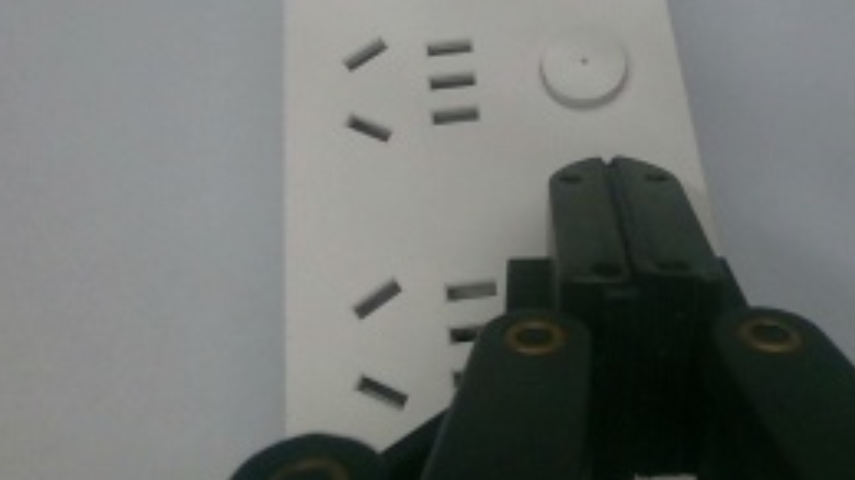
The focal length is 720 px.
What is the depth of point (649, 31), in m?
0.122
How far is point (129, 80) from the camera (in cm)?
15.2
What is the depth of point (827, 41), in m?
0.157
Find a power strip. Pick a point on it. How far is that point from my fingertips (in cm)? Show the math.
Where the fingertips would meet: pixel (584, 218), depth: about 11.2 cm
Power strip: pixel (485, 60), depth: about 12.0 cm
Ahead = object depth - fingertip depth = 12.0 - 11.2 = 0.8 cm
Right of the fingertips: about -1.6 cm
Down from the fingertips: about -2.6 cm
Total distance = sqrt(ahead^2 + right^2 + down^2) = sqrt(0.8^2 + (-1.6)^2 + (-2.6)^2) = 3.2 cm
